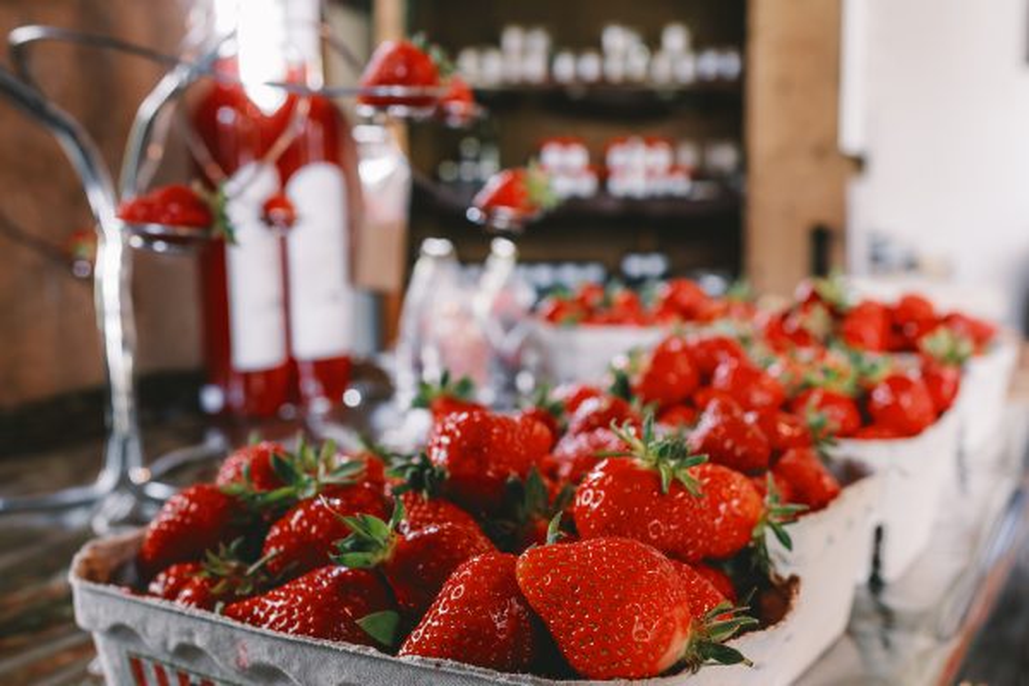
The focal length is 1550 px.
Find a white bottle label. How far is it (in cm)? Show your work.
Position in the image: (254, 273)
Endpoints: (249, 165), (258, 369)
Size in the image = sqrt((258 - 249)^2 + (369 - 165)^2) = 204 px
Actual size ≈ 10.1 cm
Depth = focal length * actual size / size in the image = 1550 * 10.1 / 204 = 76.7 cm
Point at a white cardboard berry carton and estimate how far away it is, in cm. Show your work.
Position in the image: (908, 489)
Endpoints: (885, 580), (947, 412)
Size in the image = sqrt((947 - 885)^2 + (580 - 412)^2) = 179 px
Actual size ≈ 6.0 cm
Depth = focal length * actual size / size in the image = 1550 * 6.0 / 179 = 52.0 cm
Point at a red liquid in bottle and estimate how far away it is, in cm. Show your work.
Position in the image: (297, 252)
Endpoints: (283, 403), (287, 95)
Size in the image = sqrt((287 - 283)^2 + (403 - 95)^2) = 308 px
Actual size ≈ 15.7 cm
Depth = focal length * actual size / size in the image = 1550 * 15.7 / 308 = 79.0 cm
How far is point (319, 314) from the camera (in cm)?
79.8
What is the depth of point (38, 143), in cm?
74.2
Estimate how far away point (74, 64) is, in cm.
76.3
